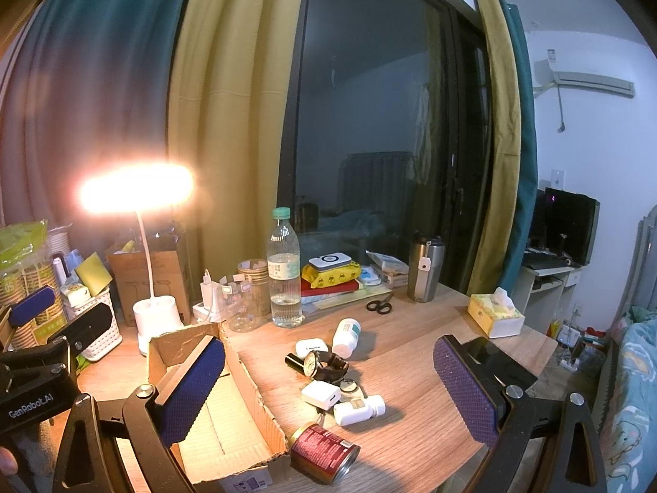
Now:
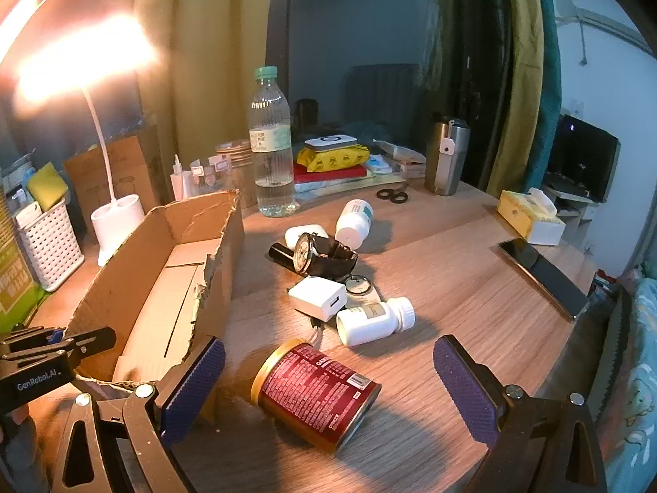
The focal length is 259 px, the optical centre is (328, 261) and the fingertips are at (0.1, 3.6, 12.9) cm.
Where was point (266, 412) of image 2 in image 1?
[292, 461]
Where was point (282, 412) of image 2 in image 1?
[303, 460]
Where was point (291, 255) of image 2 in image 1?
[301, 363]
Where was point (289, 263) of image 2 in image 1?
[300, 369]
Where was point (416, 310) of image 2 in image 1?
[388, 403]
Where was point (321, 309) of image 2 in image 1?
[323, 402]
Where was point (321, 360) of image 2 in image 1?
[325, 433]
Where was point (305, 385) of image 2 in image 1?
[317, 445]
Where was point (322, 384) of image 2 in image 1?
[326, 445]
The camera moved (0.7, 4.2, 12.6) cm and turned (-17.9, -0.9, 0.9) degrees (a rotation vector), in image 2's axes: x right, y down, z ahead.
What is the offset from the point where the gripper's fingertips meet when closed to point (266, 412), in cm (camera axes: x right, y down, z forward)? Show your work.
In image 1: (292, 461)
Lens distortion: too large to triangulate
Estimated depth ≈ 13.7 cm
Right of the camera ≈ -3.9 cm
Down from the camera ≈ 9.3 cm
Offset = (right, down, depth) - fingertips = (-3.9, 9.3, 13.7) - (0.1, 3.6, 12.9) = (-4.0, 5.7, 0.8) cm
Would the fingertips close on that exact spot? no
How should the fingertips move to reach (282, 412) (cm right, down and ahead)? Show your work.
In image 1: (303, 460)
Lens distortion: too large to triangulate
Estimated depth ≈ 12.5 cm
Right of the camera ≈ -2.6 cm
Down from the camera ≈ 8.4 cm
Offset = (right, down, depth) - fingertips = (-2.6, 8.4, 12.5) - (0.1, 3.6, 12.9) = (-2.7, 4.8, -0.4) cm
Would the fingertips close on that exact spot? no
